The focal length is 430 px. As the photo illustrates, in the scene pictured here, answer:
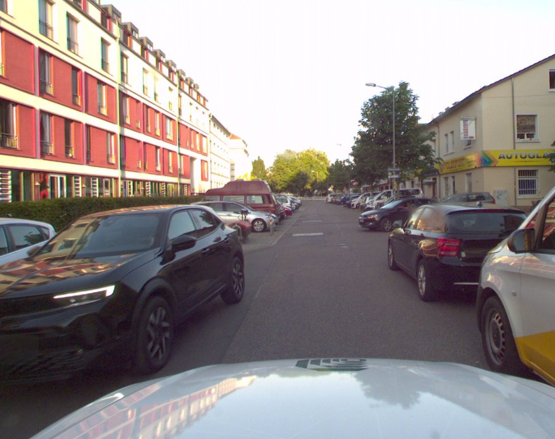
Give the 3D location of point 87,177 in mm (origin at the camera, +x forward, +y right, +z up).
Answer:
(31000, -12765, 2864)

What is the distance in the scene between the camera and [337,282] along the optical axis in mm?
7717

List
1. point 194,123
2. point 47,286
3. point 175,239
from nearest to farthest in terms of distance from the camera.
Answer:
point 47,286, point 175,239, point 194,123

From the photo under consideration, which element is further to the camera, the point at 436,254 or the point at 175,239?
the point at 436,254

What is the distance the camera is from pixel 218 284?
5.80m

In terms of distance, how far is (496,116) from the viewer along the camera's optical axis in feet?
84.8

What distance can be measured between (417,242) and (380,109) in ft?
88.1

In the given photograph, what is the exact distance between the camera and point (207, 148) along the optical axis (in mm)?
63256

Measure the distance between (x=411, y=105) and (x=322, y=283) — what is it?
25.2m

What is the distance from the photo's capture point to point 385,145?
1173 inches

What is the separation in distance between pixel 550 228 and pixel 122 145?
37.4m

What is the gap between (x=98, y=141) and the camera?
32.6 metres

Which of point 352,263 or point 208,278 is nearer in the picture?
point 208,278

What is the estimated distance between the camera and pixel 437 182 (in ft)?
121

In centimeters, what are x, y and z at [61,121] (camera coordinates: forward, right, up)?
(2803, -1317, 601)

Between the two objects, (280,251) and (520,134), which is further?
(520,134)

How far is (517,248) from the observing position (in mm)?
2832

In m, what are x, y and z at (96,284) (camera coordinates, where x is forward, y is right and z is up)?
(3.89, -1.51, -0.53)

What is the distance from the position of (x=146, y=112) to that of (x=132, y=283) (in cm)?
4047

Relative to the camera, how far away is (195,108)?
56.8 metres

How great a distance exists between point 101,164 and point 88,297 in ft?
103

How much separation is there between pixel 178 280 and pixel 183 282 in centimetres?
22

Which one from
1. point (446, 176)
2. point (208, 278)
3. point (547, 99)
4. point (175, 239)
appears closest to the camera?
point (175, 239)
